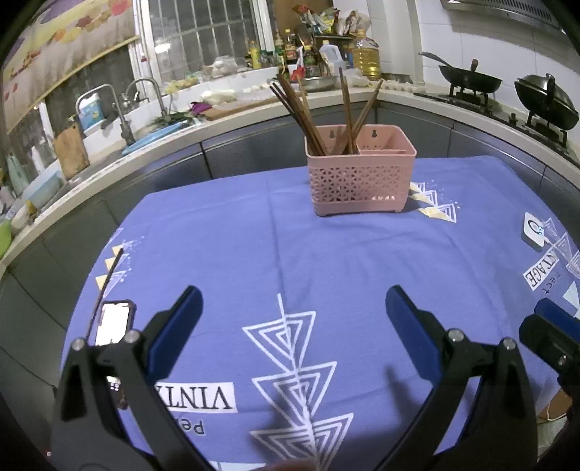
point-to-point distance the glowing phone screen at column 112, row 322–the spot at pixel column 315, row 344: 11.5 inches.
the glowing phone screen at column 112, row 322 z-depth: 8.9 inches.
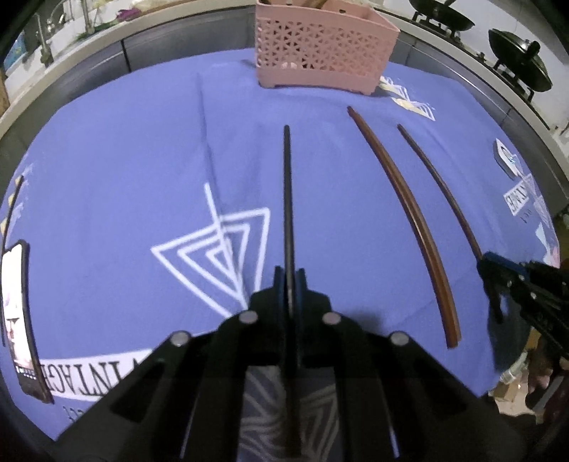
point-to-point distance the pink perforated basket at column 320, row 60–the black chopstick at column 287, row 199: 6.9 inches.
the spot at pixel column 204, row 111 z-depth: 7.4 inches.
